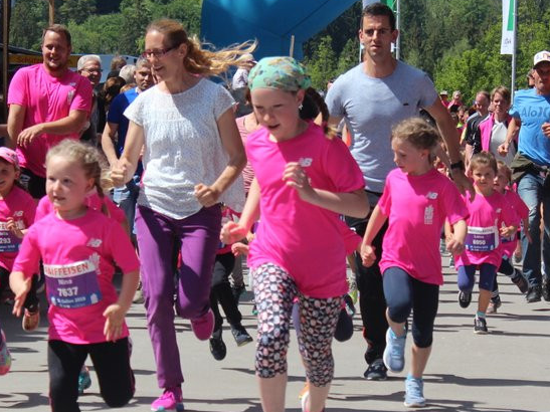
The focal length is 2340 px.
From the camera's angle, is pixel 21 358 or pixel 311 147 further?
pixel 21 358

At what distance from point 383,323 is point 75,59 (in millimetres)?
20481

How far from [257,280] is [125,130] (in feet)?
31.5

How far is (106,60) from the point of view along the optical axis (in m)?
79.8

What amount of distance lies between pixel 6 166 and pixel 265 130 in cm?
488

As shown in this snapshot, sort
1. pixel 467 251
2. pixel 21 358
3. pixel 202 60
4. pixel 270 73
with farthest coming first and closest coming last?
pixel 467 251 → pixel 21 358 → pixel 202 60 → pixel 270 73

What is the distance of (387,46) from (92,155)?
445cm

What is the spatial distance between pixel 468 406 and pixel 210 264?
1925mm

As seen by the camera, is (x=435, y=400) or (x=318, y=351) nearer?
(x=318, y=351)

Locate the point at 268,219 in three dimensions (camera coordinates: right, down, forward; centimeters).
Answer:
(-3, 6, 1052)

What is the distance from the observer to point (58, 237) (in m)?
10.7

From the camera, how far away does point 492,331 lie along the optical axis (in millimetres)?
20249

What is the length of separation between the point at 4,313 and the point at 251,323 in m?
2.52

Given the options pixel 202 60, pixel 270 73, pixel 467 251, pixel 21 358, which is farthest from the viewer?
pixel 467 251

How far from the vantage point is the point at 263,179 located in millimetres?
10682

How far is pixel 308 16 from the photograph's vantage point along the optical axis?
102 ft

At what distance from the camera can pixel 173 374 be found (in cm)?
1320

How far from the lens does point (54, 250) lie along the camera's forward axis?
10649mm

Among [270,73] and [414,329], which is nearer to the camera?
[270,73]

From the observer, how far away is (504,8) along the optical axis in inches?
2316

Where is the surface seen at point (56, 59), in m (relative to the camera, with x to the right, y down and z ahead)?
(-1.59, -1.06, 16.99)

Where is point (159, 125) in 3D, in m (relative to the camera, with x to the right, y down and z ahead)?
(-0.65, -0.46, 13.24)

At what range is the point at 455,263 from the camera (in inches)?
805
